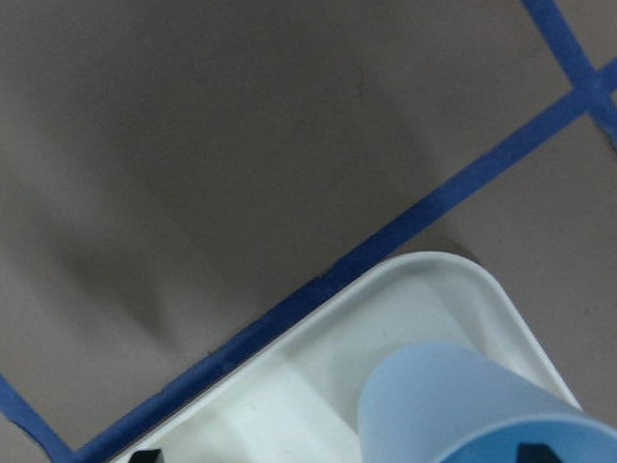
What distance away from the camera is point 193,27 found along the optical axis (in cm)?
19.4

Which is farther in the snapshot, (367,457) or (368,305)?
(368,305)

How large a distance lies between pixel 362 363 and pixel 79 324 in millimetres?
105

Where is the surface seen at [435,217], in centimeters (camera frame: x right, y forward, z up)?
(4.7, 21.5, 0.5)

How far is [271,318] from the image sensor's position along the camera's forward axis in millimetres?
213

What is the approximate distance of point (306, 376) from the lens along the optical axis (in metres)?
0.215

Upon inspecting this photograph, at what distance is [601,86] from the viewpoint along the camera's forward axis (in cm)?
21.5

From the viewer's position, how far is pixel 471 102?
210 mm

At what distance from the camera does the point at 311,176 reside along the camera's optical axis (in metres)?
0.206

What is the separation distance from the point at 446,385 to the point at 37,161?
15.3cm

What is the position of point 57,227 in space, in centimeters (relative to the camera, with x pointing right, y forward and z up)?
(-8.7, 19.8, 0.2)

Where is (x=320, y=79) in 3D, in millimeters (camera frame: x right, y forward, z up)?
(4, 202, 53)

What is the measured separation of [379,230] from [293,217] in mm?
33

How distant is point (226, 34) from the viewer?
7.70 inches

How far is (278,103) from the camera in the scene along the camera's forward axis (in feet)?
0.660

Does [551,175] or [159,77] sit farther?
[551,175]

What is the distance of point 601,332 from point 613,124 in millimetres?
81

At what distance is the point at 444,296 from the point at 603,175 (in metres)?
0.076

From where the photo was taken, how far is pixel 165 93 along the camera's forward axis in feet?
0.642

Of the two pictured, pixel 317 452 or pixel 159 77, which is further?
pixel 317 452

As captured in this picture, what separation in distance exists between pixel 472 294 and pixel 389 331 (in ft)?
0.111
